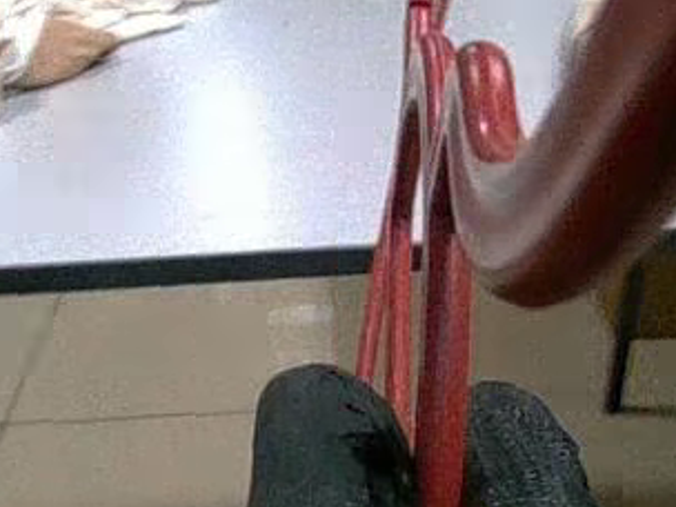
measured depth of the spot at pixel (267, 203): 47.3 centimeters
proximity winner the spot at pixel (163, 210) vs the spot at pixel (214, 5): The spot at pixel (163, 210)
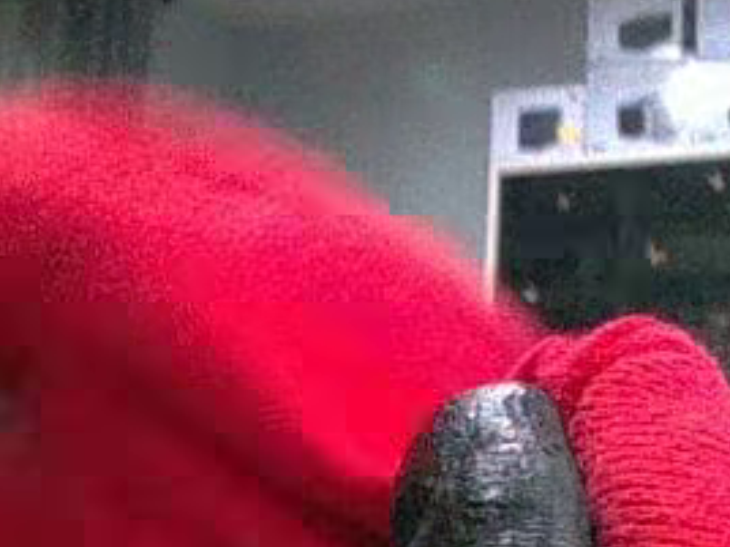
measured depth of the spot at pixel (317, 325): 10.2 centimeters
proximity winner the spot at pixel (644, 458) vs the spot at pixel (377, 442): The spot at pixel (644, 458)
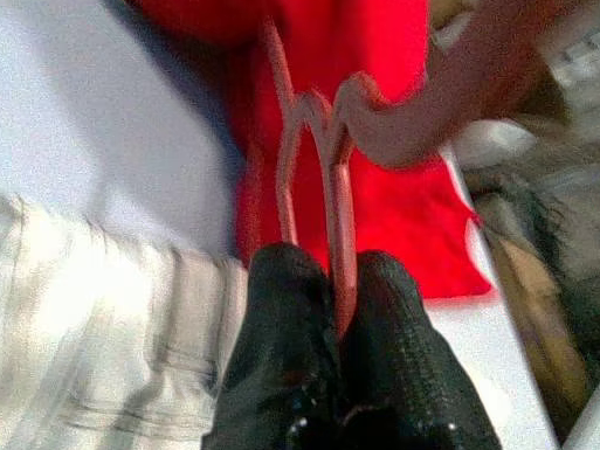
measured depth of the spot at pixel (71, 427): 15.0 centimeters
proximity winner the spot at pixel (146, 18) vs the spot at pixel (383, 5): The spot at pixel (383, 5)
